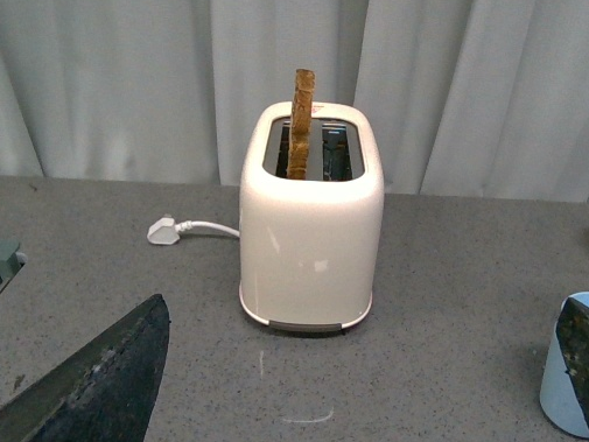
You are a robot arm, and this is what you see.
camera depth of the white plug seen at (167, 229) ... 588mm
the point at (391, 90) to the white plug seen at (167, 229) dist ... 346mm
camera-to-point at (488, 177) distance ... 698mm
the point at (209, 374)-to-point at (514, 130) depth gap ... 228mm
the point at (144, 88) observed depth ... 654mm
